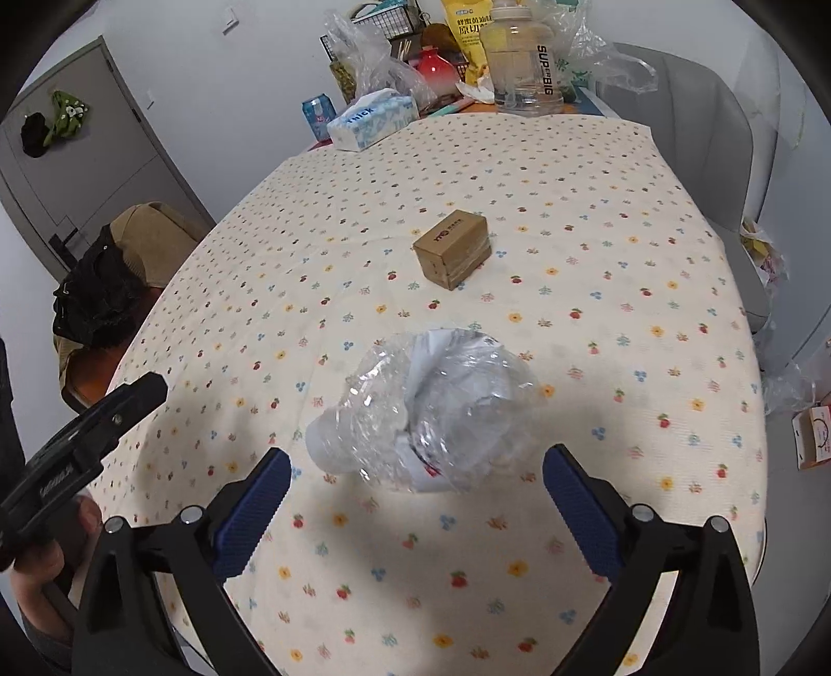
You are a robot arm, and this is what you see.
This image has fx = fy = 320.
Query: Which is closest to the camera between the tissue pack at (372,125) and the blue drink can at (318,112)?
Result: The tissue pack.
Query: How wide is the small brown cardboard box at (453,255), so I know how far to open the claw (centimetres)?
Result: 3.9 cm.
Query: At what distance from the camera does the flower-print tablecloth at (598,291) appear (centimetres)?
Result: 17.5 cm.
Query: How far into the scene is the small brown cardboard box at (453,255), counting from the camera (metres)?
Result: 0.190 m.
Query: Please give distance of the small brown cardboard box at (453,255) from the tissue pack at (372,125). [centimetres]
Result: 39.7 cm.
